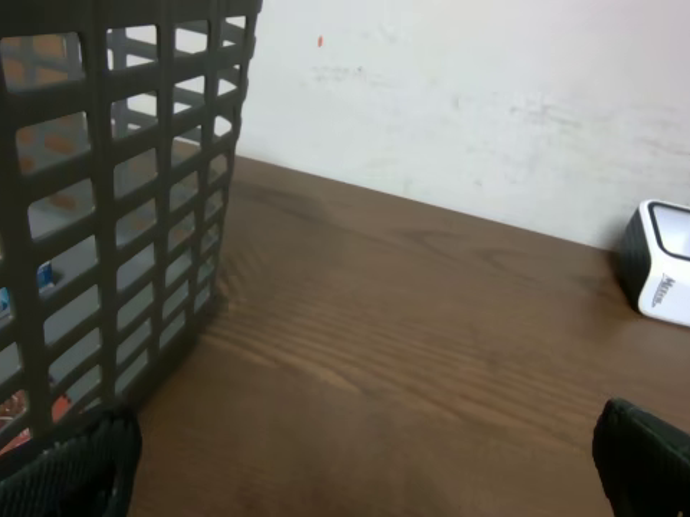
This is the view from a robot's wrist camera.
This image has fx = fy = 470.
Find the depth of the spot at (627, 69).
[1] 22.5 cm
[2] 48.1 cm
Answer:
[2]
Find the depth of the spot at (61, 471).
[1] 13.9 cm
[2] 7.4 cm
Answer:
[2]
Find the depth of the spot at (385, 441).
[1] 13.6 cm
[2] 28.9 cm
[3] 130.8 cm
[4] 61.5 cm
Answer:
[2]
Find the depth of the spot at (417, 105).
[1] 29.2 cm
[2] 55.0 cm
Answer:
[2]
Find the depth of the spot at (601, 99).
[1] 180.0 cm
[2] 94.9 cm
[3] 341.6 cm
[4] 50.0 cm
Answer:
[4]
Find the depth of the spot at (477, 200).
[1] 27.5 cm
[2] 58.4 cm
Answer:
[2]
